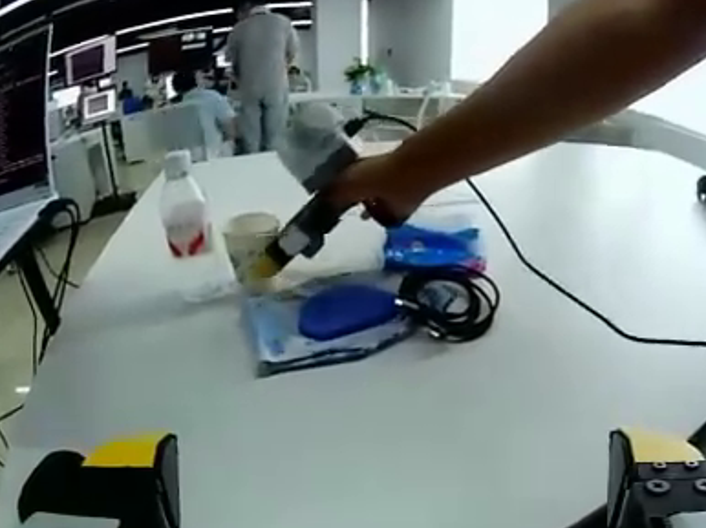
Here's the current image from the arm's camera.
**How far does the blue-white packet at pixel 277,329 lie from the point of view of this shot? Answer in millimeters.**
Roughly 381 mm.

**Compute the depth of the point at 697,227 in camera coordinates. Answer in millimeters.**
Roughly 625 mm.

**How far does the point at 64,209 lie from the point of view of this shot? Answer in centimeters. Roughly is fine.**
Roughly 40 cm.

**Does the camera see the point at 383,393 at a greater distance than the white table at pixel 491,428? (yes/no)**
Yes.

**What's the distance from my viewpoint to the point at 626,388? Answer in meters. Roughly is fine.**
Roughly 0.28 m.

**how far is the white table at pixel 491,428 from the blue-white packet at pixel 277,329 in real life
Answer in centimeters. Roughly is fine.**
Roughly 22 cm.

